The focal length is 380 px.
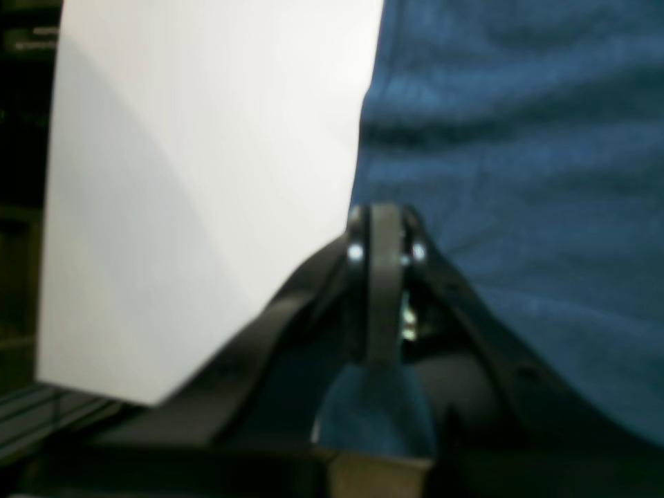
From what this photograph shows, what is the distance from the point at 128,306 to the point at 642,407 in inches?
10.39

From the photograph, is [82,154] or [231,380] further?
[82,154]

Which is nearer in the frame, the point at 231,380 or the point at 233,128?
the point at 231,380

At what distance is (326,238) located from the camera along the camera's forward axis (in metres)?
0.190

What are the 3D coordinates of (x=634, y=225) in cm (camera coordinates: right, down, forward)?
(13.0, -1.0, 14.6)

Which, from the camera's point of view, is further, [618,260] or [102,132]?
[102,132]

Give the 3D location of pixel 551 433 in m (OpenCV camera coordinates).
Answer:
(0.031, 0.026, 0.049)

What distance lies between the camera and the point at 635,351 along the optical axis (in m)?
0.147

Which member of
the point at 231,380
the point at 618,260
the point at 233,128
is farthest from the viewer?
the point at 233,128

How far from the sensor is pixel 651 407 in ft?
0.477

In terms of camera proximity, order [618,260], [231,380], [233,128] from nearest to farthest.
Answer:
[231,380]
[618,260]
[233,128]

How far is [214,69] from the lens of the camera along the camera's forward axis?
8.13 inches

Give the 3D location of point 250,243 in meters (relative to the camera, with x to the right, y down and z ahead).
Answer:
(-0.041, -0.003, 0.203)

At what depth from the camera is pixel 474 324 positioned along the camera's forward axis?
0.072 metres

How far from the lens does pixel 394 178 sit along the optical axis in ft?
0.586

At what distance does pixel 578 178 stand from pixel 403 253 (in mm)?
111

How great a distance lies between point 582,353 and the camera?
0.504 ft

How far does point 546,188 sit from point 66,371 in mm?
285

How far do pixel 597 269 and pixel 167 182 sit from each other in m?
0.219

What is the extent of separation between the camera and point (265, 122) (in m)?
0.198

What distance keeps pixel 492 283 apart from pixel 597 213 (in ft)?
0.179

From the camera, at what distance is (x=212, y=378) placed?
0.064 m

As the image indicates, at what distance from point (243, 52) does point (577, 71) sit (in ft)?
0.529
